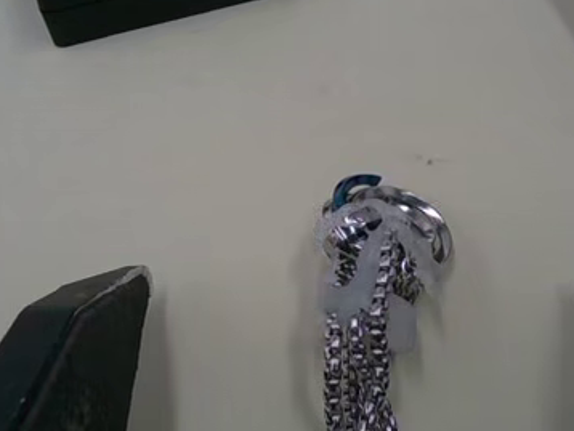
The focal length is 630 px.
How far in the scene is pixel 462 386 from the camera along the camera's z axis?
9.2 cm

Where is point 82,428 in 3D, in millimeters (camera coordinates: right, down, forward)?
(-23, 24, 73)

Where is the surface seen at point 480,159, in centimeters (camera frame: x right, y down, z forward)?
(3.8, -1.1, 12.4)

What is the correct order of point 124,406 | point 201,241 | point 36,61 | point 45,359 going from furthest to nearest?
point 36,61, point 201,241, point 124,406, point 45,359

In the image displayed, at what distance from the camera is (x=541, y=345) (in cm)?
9.6

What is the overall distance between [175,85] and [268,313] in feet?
0.22

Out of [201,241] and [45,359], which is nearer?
[45,359]

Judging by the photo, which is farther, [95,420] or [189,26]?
[189,26]

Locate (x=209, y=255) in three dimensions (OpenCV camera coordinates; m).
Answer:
(-0.013, 0.007, 0.111)

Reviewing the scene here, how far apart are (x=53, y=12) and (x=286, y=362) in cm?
10.8

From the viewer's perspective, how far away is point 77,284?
91mm

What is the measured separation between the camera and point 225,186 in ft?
0.40

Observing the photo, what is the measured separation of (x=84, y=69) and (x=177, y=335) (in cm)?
8.1

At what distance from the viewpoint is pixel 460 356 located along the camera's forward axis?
0.10m

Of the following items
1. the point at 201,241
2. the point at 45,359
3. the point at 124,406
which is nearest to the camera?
the point at 45,359

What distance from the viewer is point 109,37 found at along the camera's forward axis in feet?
0.53

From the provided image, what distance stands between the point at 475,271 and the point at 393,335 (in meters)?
0.02

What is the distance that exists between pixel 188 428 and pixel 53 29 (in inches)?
4.31

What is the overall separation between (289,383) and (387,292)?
2.0 cm

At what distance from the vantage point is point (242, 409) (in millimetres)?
92

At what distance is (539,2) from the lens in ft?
0.54

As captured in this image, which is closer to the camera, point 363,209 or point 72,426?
point 72,426

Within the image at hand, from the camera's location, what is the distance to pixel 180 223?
116 mm
